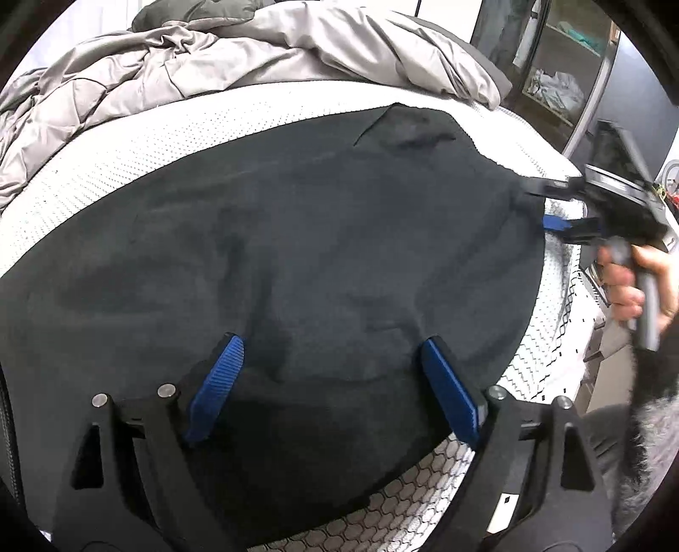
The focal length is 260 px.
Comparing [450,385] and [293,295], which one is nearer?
[450,385]

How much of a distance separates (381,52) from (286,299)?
0.59m

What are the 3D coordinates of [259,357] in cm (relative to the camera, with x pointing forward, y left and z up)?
(11.2, 3.3, -3.7)

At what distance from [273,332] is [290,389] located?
27 millimetres

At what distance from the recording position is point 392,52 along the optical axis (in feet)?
1.36

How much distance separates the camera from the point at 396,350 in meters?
0.12

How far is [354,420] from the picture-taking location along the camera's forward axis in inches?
4.02

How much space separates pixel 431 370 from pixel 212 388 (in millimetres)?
87

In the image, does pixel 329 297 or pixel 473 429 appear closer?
pixel 473 429

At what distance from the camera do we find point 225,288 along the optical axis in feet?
0.43

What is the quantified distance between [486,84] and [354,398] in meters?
0.77

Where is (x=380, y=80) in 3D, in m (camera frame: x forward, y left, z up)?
(0.471, -0.110, 0.443)

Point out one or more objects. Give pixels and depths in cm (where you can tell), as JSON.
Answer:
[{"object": "white hexagon-patterned mattress", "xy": [149, 140]}, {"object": "crumpled grey duvet", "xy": [255, 55], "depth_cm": 40.3}]

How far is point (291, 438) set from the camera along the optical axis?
0.10 m

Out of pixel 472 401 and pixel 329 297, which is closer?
pixel 472 401

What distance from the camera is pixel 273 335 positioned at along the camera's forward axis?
0.12m

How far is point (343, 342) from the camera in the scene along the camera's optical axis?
117 millimetres

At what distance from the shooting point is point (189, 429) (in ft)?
0.20
